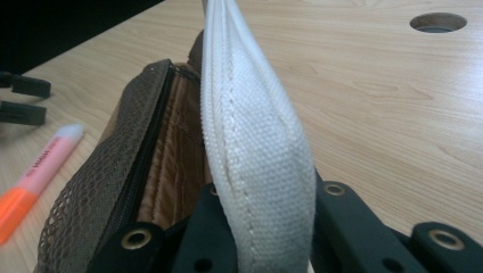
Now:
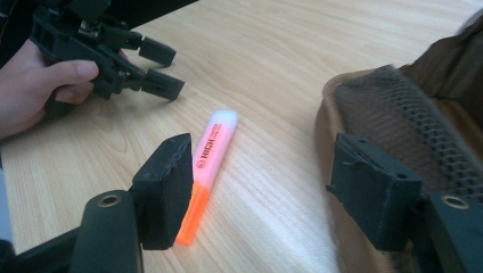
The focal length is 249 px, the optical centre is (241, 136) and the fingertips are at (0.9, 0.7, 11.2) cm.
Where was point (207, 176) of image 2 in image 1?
[33, 182]
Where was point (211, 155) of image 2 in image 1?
[42, 163]
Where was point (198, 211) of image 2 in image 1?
[18, 213]
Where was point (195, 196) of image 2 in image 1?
[13, 201]
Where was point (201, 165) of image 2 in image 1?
[30, 174]
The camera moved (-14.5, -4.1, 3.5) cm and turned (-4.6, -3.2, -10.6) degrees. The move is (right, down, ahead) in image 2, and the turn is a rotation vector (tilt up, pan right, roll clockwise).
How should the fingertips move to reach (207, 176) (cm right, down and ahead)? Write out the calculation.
In image 1: (33, 182)
Lens distortion: small
Corrected for the turn = (33, 182) rotated by (4.6, 3.2, 10.6) degrees = (54, 124)
Shift in x = 54 - 207 = -153 px
Pixels from centre = 54 - 241 = -187 px
Depth = (focal length * move right - pixels from centre * move ahead) / shift = (249 * (-14.5) - (-187) * 3.5) / (-153) = (-3610.5 - (-654.5)) / (-153) = -2956 / (-153) = 19.3 cm
Right of the camera = (x - centre x) * depth / focal length = (207 - 241) * 19.3 / 249 = -2.6 cm
Down from the camera = (y - centre y) * depth / focal length = (176 - 136) * 19.3 / 249 = 3.1 cm
From the fingertips = (right, down, depth) - fingertips = (-2.6, 3.1, 19.3) - (0.9, 0.7, 11.2) = (-3.5, 2.4, 8.1) cm
Between the fingers? no
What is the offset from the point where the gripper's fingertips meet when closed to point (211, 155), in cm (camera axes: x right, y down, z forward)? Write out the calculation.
In image 1: (42, 163)
Lens distortion: small
Corrected for the turn = (42, 163) rotated by (4.6, 3.2, 10.6) degrees = (64, 108)
Shift in x = 64 - 211 = -147 px
Pixels from centre = 64 - 241 = -177 px
Depth = (focal length * move right - pixels from centre * move ahead) / shift = (249 * (-14.5) - (-177) * 3.5) / (-147) = (-3610.5 - (-619.5)) / (-147) = -2991 / (-147) = 20.3 cm
Right of the camera = (x - centre x) * depth / focal length = (211 - 241) * 20.3 / 249 = -2.4 cm
Down from the camera = (y - centre y) * depth / focal length = (155 - 136) * 20.3 / 249 = 1.5 cm
From the fingertips = (right, down, depth) - fingertips = (-2.4, 1.5, 20.3) - (0.9, 0.7, 11.2) = (-3.3, 0.8, 9.1) cm
Between the fingers? no
